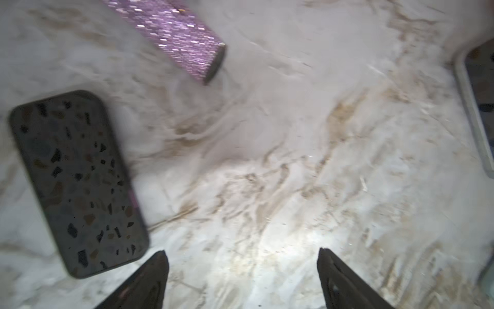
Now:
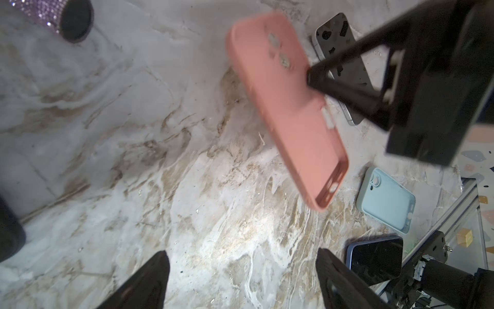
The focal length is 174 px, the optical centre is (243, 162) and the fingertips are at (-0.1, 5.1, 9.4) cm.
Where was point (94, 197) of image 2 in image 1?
[200, 219]
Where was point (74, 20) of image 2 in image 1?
[213, 66]
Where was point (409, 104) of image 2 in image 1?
out of view
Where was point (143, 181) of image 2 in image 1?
[240, 212]
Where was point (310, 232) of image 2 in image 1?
[406, 302]
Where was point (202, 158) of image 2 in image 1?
[296, 196]
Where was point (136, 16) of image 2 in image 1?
[256, 55]
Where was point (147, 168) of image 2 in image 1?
[245, 200]
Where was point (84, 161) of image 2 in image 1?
[197, 187]
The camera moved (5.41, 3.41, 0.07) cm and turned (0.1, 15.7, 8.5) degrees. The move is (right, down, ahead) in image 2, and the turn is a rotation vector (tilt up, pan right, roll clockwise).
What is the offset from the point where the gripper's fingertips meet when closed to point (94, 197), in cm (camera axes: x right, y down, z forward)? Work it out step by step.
Same point in image 1: (200, 219)
Lens distortion: small
Without the rotation = (200, 219) rotated by (-0.1, -15.7, -8.5) degrees = (155, 236)
Disparity in x = 155 - 94 = 61 px
Pixels from centre = 155 - 243 = -88 px
Depth = (focal length * move right - pixels from centre * move ahead) / disparity = (174 * 5.41 - (-88) * 0.07) / 61 = (941.34 - (-6.16)) / 61 = 947.5 / 61 = 15.5 cm
Right of the camera ~ -13.3 cm
Down from the camera ~ 2.9 cm
From the fingertips = (right, down, depth) - fingertips = (-13.3, 2.9, 15.5) - (-0.1, 5.1, 9.4) = (-13.2, -2.2, 6.1) cm
Between the fingers? no
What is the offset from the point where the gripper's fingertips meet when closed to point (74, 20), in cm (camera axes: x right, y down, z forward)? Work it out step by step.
Same point in image 1: (213, 66)
Lens distortion: small
Without the rotation = (213, 66) rotated by (-0.1, -15.7, -8.5) degrees = (144, 66)
Disparity in x = 144 - 74 = 70 px
Pixels from centre = 144 - 243 = -99 px
Depth = (focal length * move right - pixels from centre * move ahead) / disparity = (174 * 5.41 - (-99) * 0.07) / 70 = (941.34 - (-6.93)) / 70 = 948.27 / 70 = 13.5 cm
Right of the camera ~ -13.1 cm
Down from the camera ~ -10.3 cm
From the fingertips = (right, down, depth) - fingertips = (-13.1, -10.3, 13.5) - (-0.1, 5.1, 9.4) = (-13.0, -15.4, 4.1) cm
Between the fingers? no
